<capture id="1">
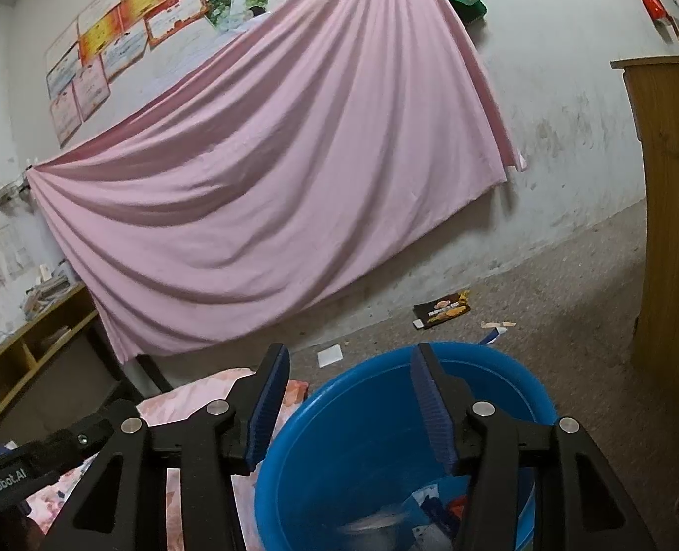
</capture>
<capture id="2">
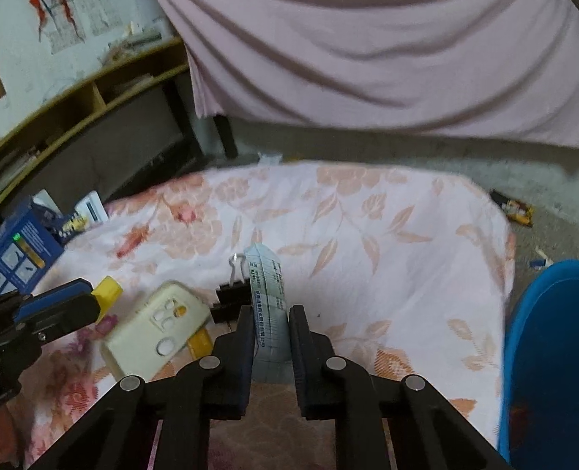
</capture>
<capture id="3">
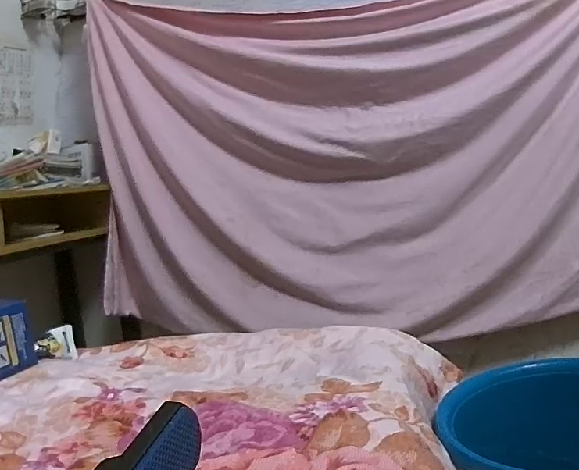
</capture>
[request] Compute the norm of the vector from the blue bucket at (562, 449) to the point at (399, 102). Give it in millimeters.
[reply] Around 968 mm.
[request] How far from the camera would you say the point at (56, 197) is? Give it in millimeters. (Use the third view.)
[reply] Around 1346 mm.
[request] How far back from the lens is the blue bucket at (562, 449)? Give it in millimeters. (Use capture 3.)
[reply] Around 465 mm.
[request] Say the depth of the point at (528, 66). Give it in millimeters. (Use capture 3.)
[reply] Around 1087 mm.
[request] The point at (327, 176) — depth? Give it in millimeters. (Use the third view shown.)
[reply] Around 1280 mm.
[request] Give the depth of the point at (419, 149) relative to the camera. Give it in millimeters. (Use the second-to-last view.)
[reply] Around 883 mm.
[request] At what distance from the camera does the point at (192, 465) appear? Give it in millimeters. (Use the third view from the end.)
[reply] Around 53 mm.
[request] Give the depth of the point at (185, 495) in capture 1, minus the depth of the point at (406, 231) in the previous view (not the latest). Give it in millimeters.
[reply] -115 mm.
